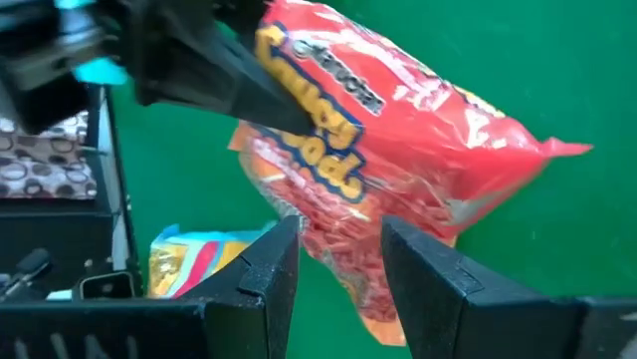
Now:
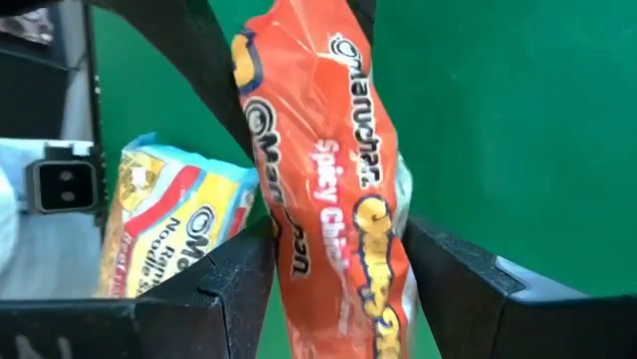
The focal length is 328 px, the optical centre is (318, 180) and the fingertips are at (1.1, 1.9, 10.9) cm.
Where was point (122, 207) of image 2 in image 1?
[156, 294]
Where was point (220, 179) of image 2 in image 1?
[237, 245]
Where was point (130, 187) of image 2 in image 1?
[161, 275]
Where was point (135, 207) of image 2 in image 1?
[167, 291]
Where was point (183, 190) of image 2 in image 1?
[206, 264]
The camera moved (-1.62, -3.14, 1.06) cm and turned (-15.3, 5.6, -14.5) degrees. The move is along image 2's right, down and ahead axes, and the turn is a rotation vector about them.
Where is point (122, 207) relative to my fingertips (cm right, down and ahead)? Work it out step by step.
In image 1: (156, 294)
Lens distortion: small
With the camera's turn undone = (156, 294) rotated by (15.3, -5.6, 14.5) degrees = (108, 159)
Shift in y = 159 - 207 = -48 px
Pixels from centre = 159 - 180 = -21 px
Depth = (focal length * move down - pixels from centre * move ahead) / shift = (328 * (-3.14) - (-21) * 1.06) / (-48) = (-1029.92 - (-22.26)) / (-48) = -1007.66 / (-48) = 21.0 cm
Right of the camera: about -12.7 cm
Down from the camera: about 1.8 cm
From the fingertips = (right, down, depth) - fingertips = (-12.7, 1.8, 21.0) - (1.1, 1.9, 10.9) = (-13.8, -0.1, 10.1) cm
If I closed now, would that point be between the fingertips? no
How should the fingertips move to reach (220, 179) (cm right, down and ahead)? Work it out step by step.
In image 1: (237, 245)
Lens distortion: small
With the camera's turn undone = (237, 245) rotated by (15.3, -5.6, 14.5) degrees = (200, 131)
Shift in y = 131 - 179 = -48 px
Pixels from centre = 131 - 180 = -49 px
Depth = (focal length * move down - pixels from centre * move ahead) / shift = (328 * (-3.14) - (-49) * 1.06) / (-48) = (-1029.92 - (-51.94)) / (-48) = -977.98 / (-48) = 20.4 cm
Right of the camera = (x - centre x) * depth / focal length = (220 - 318) * 20.4 / 328 = -6.1 cm
Down from the camera = (y - centre y) * depth / focal length = (179 - 180) * 20.4 / 328 = -0.1 cm
From the fingertips = (right, down, depth) - fingertips = (-6.1, -0.1, 20.4) - (1.1, 1.9, 10.9) = (-7.2, -2.0, 9.5) cm
If I closed now, would that point be between the fingertips? no
